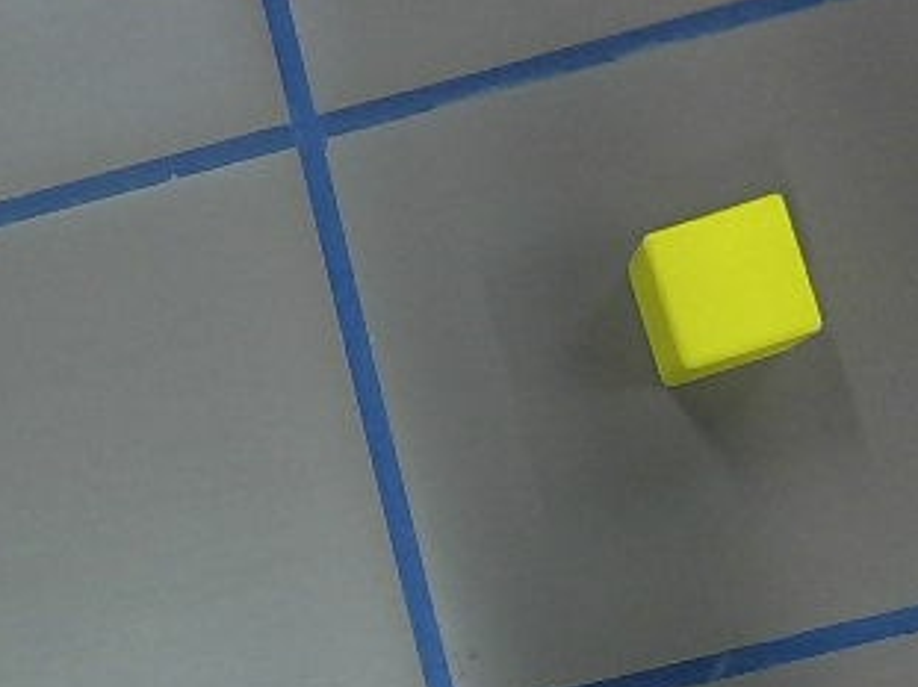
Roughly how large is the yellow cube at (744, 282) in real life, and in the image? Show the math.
True size: about 5.7 cm
Edges: (641, 316), (804, 264)
Size in pixels = sqrt((804 - 641)^2 + (316 - 264)^2) = 171 px
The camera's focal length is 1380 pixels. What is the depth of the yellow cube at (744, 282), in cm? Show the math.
Distance = focal length * true size / size in pixels = 1380 * 5.7 / 171 = 46.0 cm
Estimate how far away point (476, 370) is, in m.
0.52
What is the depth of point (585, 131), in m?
0.51
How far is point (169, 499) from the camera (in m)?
0.53
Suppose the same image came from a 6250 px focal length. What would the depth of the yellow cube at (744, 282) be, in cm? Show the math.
Distance = focal length * true size / size in pixels = 6250 * 5.7 / 171 = 208.3 cm
